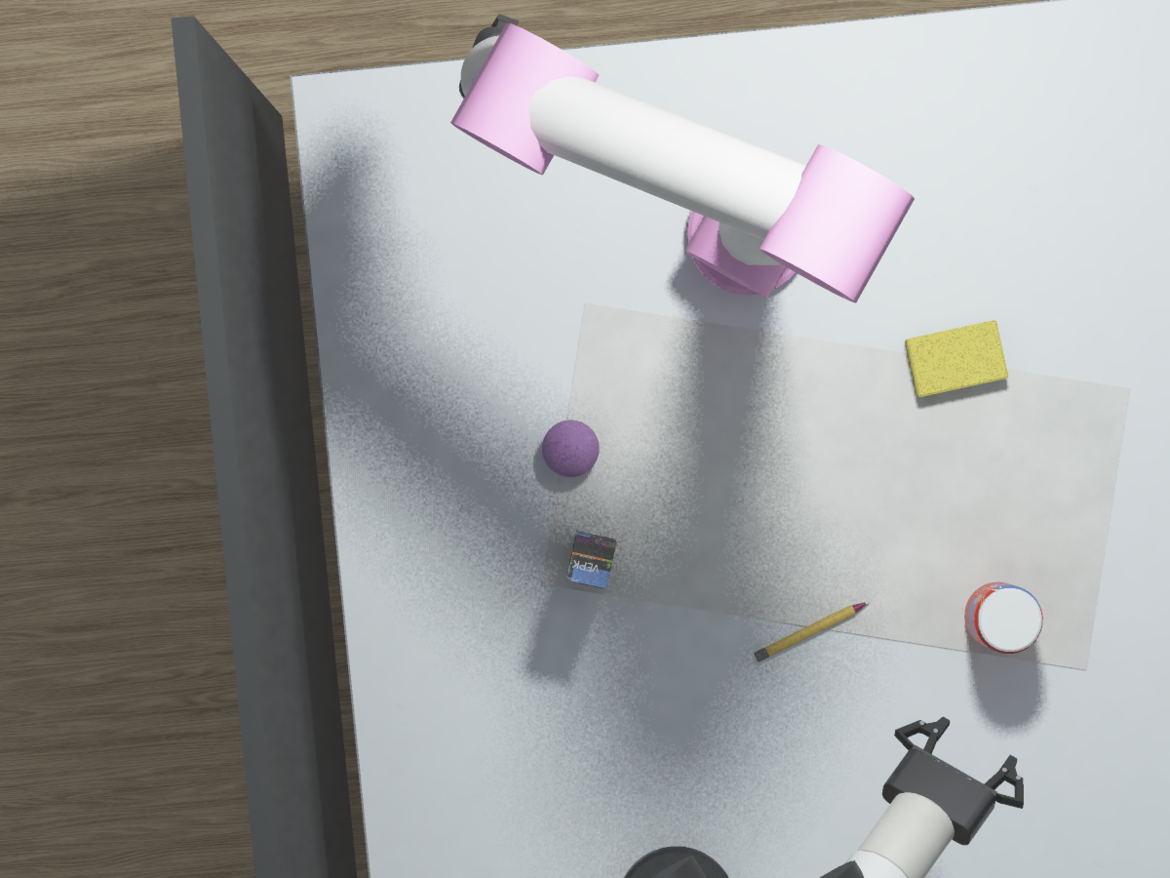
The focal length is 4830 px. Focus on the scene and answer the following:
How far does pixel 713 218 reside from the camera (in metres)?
4.076

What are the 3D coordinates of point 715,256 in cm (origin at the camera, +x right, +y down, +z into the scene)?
(12.5, -17.6, 464.7)

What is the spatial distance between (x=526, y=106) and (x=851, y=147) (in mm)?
712

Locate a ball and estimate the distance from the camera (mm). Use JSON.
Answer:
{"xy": [570, 448], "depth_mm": 4729}

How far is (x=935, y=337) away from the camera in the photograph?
4.752 meters

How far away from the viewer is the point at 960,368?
475.2cm

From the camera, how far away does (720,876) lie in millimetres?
4751

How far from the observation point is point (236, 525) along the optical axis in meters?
4.206

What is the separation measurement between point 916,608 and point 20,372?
1.184 metres

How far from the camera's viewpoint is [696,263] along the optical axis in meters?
4.757

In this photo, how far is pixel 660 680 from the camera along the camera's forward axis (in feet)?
15.705

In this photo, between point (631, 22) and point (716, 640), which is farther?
point (631, 22)

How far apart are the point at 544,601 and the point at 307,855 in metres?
0.367

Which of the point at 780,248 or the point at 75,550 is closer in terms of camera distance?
the point at 780,248

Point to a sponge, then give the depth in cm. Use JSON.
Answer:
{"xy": [956, 358], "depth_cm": 475.2}

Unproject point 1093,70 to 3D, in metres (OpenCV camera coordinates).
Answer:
(0.504, -0.365, 4.790)

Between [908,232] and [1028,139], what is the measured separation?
0.151 m

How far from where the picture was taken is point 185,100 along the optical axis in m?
4.207
